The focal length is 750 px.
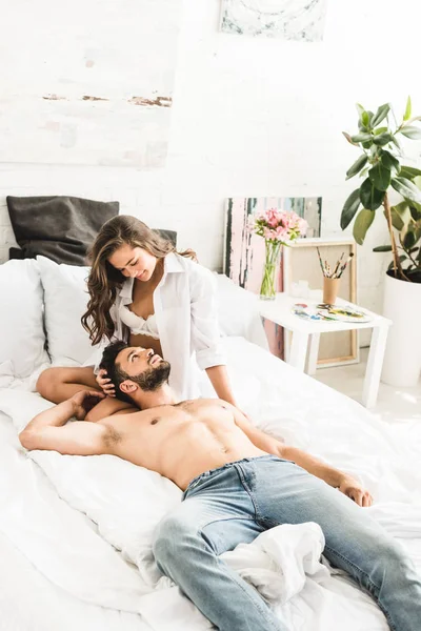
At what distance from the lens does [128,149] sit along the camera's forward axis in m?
3.33

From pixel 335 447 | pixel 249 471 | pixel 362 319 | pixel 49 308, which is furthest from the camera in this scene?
pixel 362 319

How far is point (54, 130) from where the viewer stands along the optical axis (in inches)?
123

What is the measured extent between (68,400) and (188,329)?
50cm

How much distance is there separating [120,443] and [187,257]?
802 mm

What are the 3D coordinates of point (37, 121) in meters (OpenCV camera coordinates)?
(-0.71, -0.80, 3.09)

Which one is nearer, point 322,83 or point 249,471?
point 249,471

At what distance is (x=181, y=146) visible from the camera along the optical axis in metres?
3.53

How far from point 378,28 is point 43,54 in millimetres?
1799

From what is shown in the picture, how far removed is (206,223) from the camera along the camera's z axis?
3.70 metres

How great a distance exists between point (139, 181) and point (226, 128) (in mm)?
522

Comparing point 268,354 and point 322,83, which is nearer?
point 268,354

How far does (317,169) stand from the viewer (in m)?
3.94

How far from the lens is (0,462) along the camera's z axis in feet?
7.01

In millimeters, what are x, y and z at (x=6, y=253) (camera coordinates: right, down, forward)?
(-869, -263, 3197)

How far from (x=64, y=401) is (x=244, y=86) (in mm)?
1881

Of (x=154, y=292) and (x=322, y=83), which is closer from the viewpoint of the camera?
(x=154, y=292)

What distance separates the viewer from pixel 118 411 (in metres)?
2.38

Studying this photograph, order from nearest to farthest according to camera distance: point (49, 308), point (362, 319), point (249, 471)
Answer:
point (249, 471) → point (49, 308) → point (362, 319)

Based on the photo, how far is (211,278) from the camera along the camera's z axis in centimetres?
271

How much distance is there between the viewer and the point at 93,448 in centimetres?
219

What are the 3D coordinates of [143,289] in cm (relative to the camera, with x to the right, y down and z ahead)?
(-24, -9, 267)

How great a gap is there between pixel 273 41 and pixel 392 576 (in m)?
2.71
